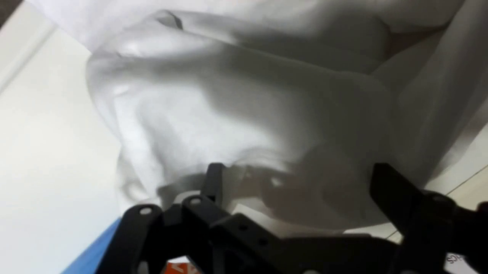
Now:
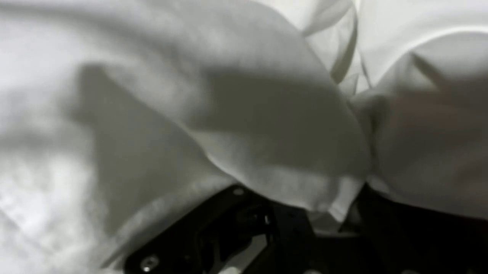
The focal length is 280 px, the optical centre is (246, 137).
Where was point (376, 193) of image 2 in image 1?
on the gripper
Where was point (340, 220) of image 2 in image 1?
on the gripper
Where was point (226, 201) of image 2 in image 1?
on the gripper
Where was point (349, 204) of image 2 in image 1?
on the gripper
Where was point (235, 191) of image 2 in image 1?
on the gripper
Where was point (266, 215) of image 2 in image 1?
on the gripper
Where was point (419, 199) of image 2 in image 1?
on the gripper
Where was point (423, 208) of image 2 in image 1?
on the gripper
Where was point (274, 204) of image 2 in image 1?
on the gripper
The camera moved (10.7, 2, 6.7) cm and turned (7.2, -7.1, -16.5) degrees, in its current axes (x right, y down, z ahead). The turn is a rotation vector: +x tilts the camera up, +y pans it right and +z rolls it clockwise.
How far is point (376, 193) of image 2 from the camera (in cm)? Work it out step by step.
Match in image 1: it moves with the camera, so can't triangulate
Depth by eye: about 11.6 cm
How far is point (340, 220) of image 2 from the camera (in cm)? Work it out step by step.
Match in image 1: it moves with the camera, so can't triangulate
Depth by eye: about 10.7 cm
